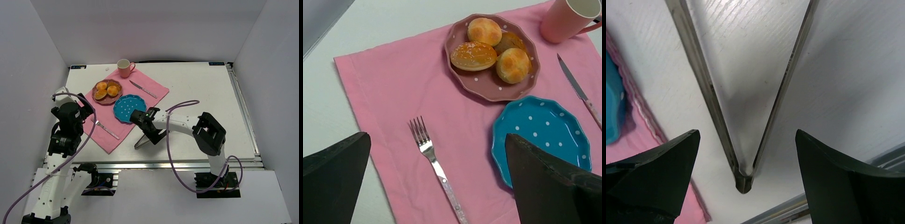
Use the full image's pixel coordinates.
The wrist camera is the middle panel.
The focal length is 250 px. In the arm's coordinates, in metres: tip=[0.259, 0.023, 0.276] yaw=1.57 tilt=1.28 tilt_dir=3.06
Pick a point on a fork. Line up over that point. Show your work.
Fork: pixel (427, 149)
Going straight down, the gripper lands at: (399, 182)
Offset right in the image ≈ 0.041 m
Offset up in the image ≈ 0.053 m
Image right, in the arm's axes = (cos(yaw), sin(yaw)) = (cos(1.57), sin(1.57)) = (0.001, 1.000)
Image up, in the arm's axes = (-sin(yaw), cos(yaw)) = (-1.000, 0.001)
Move = offset right · image right + offset up · image up = 0.041 · (0.001, 1.000) + 0.053 · (-1.000, 0.001) = (-0.053, 0.041) m
Goal = tip + move = (0.259, 0.023) + (-0.053, 0.041) = (0.206, 0.064) m
Distance to move = √((-0.053)² + 0.041²) = 0.067 m
Already lined up (within 0.02 m)? 0.067 ≥ 0.02, so no
